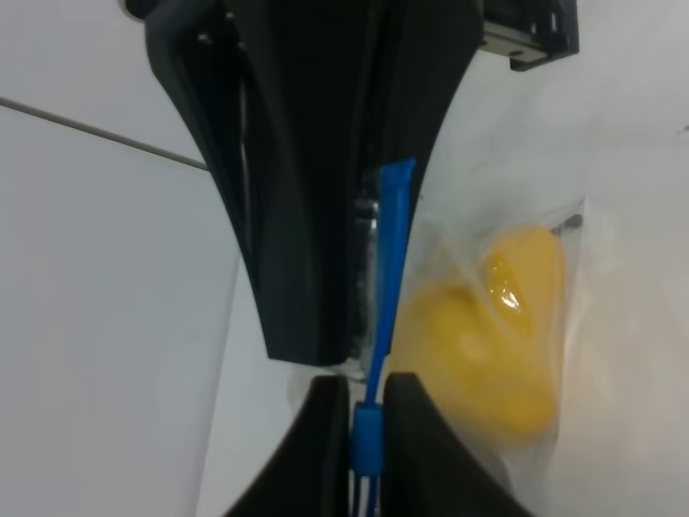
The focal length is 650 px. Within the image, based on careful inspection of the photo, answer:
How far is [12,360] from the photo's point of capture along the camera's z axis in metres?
0.50

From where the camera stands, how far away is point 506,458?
268 millimetres

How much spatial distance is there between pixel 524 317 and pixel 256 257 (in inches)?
5.24

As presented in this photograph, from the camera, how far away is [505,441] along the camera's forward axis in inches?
9.43

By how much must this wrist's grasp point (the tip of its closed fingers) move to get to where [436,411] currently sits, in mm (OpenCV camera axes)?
(10, -6, -20)

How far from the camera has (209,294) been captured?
60.6 centimetres

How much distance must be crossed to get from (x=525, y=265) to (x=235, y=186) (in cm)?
14.2

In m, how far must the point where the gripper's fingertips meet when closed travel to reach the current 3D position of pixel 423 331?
0.12

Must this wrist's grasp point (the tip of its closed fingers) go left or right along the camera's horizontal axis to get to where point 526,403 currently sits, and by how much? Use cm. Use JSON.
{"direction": "right", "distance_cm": 5.7}

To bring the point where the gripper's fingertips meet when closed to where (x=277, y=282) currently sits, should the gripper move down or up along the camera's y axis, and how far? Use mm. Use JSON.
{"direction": "up", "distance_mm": 26}

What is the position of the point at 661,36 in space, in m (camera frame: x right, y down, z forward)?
(0.120, -0.087, 0.254)

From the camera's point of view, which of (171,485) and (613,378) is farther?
(171,485)

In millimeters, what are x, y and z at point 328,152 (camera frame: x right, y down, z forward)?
(-4, -19, 111)

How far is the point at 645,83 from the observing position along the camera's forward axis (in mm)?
256

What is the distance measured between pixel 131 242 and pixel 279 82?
509 mm

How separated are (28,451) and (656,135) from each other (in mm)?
473

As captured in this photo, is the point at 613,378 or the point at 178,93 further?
the point at 613,378

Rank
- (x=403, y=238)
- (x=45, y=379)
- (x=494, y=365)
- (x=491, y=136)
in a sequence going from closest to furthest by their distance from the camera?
(x=403, y=238) < (x=494, y=365) < (x=491, y=136) < (x=45, y=379)

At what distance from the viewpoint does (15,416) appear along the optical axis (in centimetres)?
49.4

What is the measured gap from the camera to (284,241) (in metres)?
0.12

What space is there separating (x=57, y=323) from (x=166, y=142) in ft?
0.67

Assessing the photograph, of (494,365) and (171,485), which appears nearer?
(494,365)

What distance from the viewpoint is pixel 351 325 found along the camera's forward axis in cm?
12.0

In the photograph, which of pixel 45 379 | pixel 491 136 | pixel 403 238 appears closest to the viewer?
pixel 403 238

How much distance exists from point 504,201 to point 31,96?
0.45m

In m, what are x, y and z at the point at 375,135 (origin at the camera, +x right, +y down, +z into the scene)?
(0.004, -0.023, 0.116)

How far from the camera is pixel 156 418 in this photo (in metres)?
0.55
